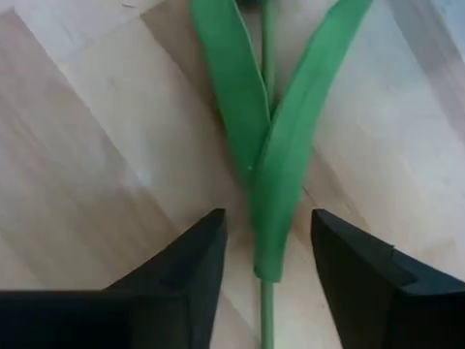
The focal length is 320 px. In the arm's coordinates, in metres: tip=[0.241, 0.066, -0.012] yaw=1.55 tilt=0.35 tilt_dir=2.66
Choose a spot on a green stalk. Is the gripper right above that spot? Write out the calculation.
Green stalk: at (266, 301)
Where the gripper would land: (276, 226)
Offset right in the image ≈ -0.002 m
Offset up in the image ≈ -0.027 m
Image right, in the arm's axes = (cos(yaw), sin(yaw)) = (cos(1.55), sin(1.55)) = (0.021, 1.000)
Image up, in the arm's axes = (-sin(yaw), cos(yaw)) = (-1.000, 0.021)
Move = offset right × image right + offset up × image up = -0.002 × (0.021, 1.000) + (-0.027) × (-1.000, 0.021) = (0.027, -0.003) m
New position = tip + move = (0.241, 0.066) + (0.027, -0.003) = (0.268, 0.063) m
Length of the move = √(0.027² + (-0.003)²) = 0.027 m
Lined up (within 0.02 m)? 0.027 ≥ 0.02, so no
